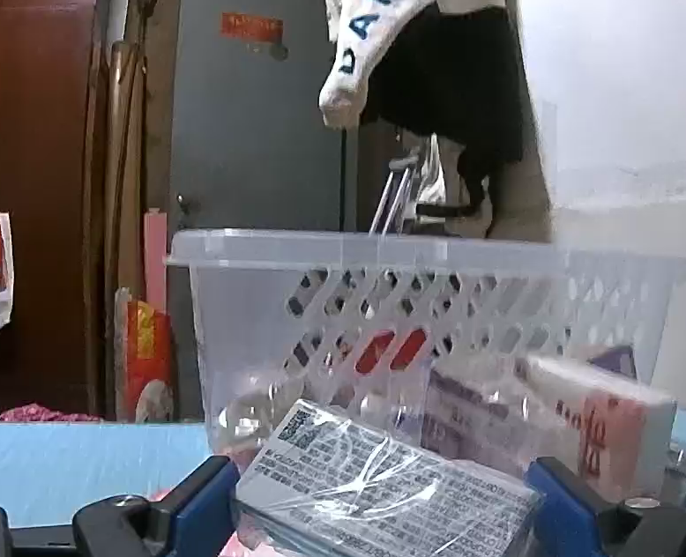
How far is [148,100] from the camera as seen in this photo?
2.757 m

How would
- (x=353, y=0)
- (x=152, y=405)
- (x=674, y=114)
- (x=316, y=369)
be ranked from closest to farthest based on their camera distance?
(x=316, y=369) < (x=674, y=114) < (x=353, y=0) < (x=152, y=405)

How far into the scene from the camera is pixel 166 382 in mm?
2594

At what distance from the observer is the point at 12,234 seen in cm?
219.7

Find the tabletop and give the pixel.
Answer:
[48,471]

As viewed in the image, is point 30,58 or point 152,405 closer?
point 30,58

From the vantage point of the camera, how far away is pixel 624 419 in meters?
0.215

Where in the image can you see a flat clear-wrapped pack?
[391,511]

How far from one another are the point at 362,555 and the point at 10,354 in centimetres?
242.6

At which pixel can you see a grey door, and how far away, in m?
(250, 137), 2.774 m

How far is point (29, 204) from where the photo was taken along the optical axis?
2.212 meters

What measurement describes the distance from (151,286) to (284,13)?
1331 millimetres

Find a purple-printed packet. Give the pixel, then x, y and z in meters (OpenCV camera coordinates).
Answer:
[471,410], at (0.049, 0.050, 0.245)

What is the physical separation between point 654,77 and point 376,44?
54.6 centimetres

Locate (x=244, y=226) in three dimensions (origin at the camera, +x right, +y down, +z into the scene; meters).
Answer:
(-0.419, -0.221, 2.783)

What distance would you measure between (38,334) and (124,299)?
397 millimetres

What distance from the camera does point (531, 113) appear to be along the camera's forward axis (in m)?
1.461

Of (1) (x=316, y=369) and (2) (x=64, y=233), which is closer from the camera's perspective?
(1) (x=316, y=369)

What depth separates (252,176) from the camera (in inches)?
109.68

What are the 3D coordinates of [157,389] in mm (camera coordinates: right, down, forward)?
(-749, 436, 2550)

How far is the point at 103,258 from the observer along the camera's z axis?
2.545m

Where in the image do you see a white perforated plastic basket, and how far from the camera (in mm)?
(436, 295), 292 mm
